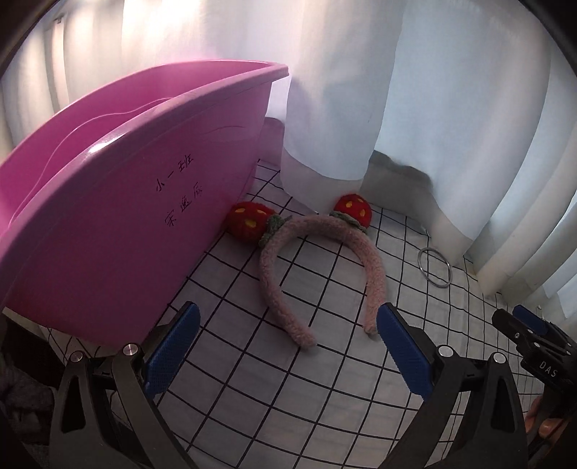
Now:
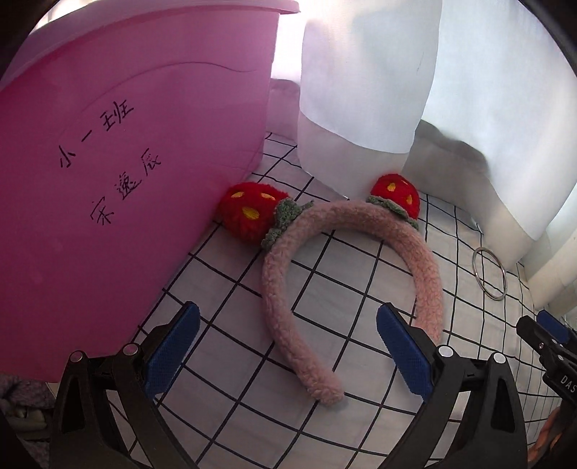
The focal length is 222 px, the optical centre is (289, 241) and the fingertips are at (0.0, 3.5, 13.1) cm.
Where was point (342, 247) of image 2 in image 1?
[312, 247]
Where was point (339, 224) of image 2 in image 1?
[310, 231]
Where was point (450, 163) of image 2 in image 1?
[401, 183]
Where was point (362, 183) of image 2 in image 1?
[327, 201]
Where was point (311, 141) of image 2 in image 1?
[291, 171]
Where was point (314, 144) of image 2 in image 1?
[293, 173]
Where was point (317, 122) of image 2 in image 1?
[296, 157]
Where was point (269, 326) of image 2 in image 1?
[266, 297]
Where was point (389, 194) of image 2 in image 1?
[346, 210]
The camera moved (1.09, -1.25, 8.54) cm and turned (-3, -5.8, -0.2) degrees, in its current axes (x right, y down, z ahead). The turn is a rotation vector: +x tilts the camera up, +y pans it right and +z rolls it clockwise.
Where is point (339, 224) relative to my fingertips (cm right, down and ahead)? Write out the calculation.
Match in image 1: (310, 231)
Lens distortion: small
Corrected for the turn = (310, 231) rotated by (3, 5.8, 0.2) degrees = (333, 219)
Shift in x = 333 - 339 = -6 px, too small to triangulate
Estimated depth ≈ 19.3 cm
Right of the camera = (x - centre x) * depth / focal length = (339 - 289) * 19.3 / 222 = 4.3 cm
Down from the camera = (y - centre y) * depth / focal length = (224 - 241) * 19.3 / 222 = -1.5 cm
Offset = (right, down, depth) - fingertips = (4.3, -1.5, 19.3) - (0.0, 3.5, 13.1) = (4.3, -5.0, 6.2) cm
Between the fingers? no
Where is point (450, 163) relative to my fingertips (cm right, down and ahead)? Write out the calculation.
Match in image 1: (401, 183)
Lens distortion: too large to triangulate
Estimated depth ≈ 21.1 cm
Right of the camera ≈ 20.4 cm
Down from the camera ≈ -9.8 cm
Offset = (right, down, depth) - fingertips = (20.4, -9.8, 21.1) - (0.0, 3.5, 13.1) = (20.4, -13.3, 8.0) cm
Between the fingers? no
